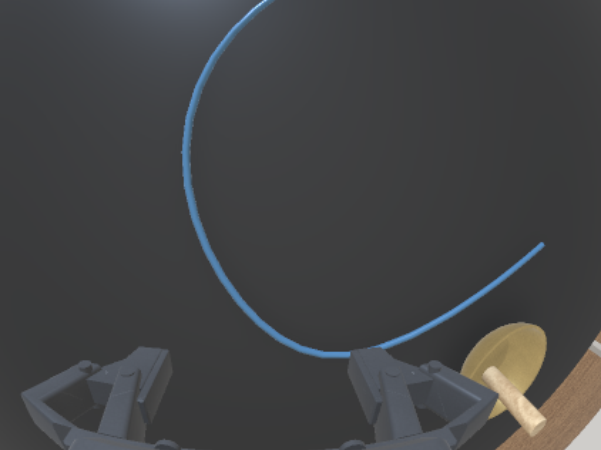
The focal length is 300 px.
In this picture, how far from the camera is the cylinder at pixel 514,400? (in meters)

About 0.184 metres from the camera.

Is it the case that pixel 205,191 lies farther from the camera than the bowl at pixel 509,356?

no

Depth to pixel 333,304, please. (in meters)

About 0.212 metres.

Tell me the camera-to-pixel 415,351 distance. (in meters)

I'd estimate 0.227 metres.

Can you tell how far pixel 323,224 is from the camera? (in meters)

I'd estimate 0.202 metres.

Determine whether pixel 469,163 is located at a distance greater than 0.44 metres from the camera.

no

